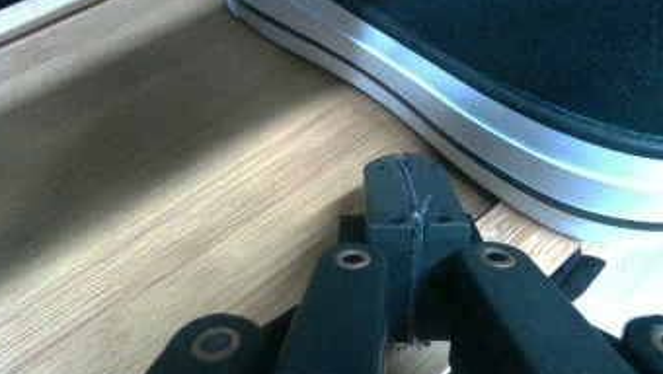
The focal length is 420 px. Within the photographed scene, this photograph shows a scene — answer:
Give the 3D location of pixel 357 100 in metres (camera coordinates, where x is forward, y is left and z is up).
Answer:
(0.139, -0.009, 0.029)

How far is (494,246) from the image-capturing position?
0.238 feet

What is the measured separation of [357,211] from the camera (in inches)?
4.55

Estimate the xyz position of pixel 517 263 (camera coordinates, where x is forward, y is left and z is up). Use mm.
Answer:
(68, -31, -13)

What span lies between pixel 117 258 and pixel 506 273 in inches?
4.02

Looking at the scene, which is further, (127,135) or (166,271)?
(127,135)

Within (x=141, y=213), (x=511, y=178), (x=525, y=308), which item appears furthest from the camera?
(x=141, y=213)

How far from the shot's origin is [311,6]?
0.13 meters

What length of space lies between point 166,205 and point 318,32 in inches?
2.79

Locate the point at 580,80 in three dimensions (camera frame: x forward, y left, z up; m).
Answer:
(0.094, -0.058, 0.025)

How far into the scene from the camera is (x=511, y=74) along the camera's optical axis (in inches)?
3.99

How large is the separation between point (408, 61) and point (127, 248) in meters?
0.09

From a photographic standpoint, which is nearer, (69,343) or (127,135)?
(69,343)

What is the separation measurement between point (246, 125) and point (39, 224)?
6.7cm

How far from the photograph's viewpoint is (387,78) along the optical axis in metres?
0.12

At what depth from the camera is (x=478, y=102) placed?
105 millimetres

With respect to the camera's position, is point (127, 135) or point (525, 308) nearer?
point (525, 308)

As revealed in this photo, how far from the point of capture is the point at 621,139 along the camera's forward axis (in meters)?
0.09

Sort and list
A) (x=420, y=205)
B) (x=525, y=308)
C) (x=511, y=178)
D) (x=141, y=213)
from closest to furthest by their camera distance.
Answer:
(x=525, y=308)
(x=420, y=205)
(x=511, y=178)
(x=141, y=213)

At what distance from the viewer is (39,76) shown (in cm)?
17.0

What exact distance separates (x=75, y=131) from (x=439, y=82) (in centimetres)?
12.4

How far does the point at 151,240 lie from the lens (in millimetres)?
122

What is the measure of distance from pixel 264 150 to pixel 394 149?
40 mm
